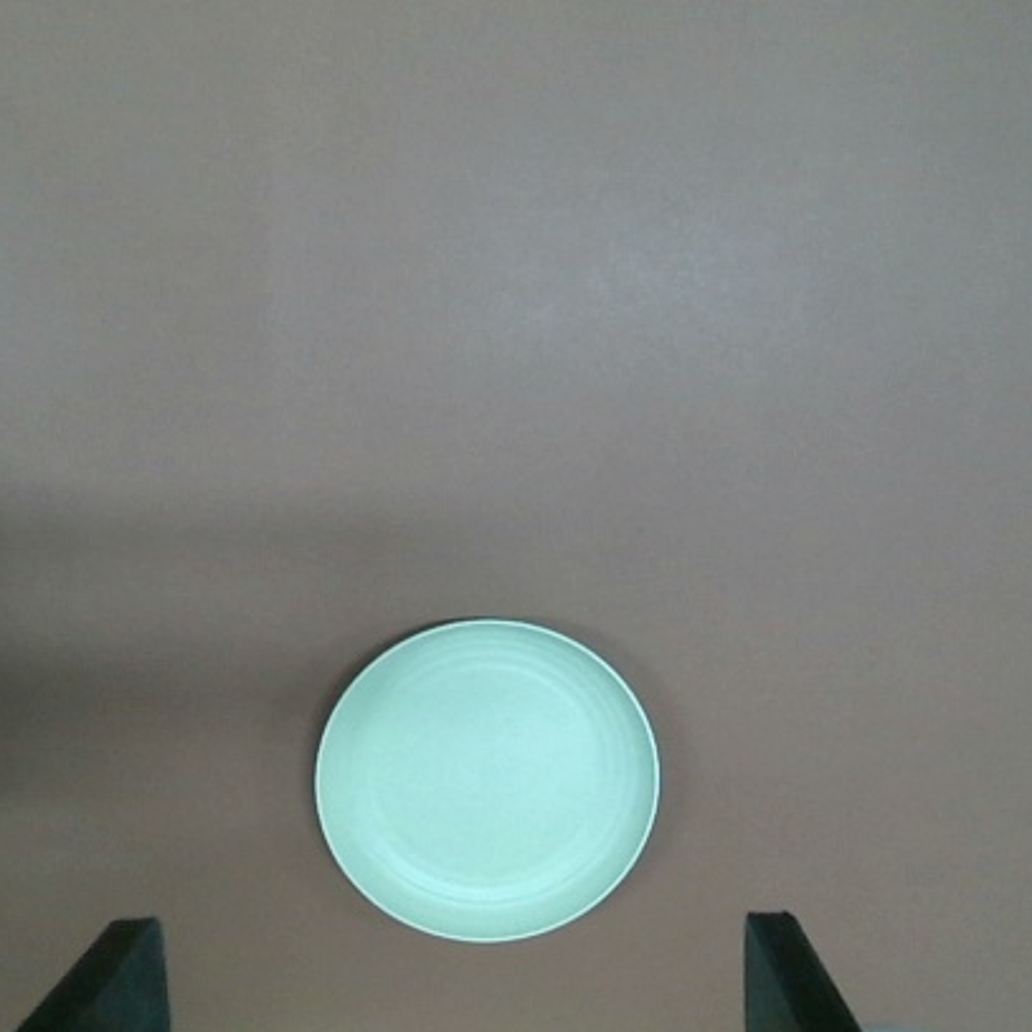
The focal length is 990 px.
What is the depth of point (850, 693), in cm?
66.2
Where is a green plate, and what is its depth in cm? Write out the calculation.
Position in the image: (488, 782)
Endpoints: (315, 780), (660, 780)
Size in the image = 660 - 315 = 345 px
Actual size ~ 22.7 cm
Depth = focal length * actual size / size in the image = 990 * 22.7 / 345 = 65.1 cm
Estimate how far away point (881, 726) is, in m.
0.67
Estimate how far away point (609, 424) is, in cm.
62.0
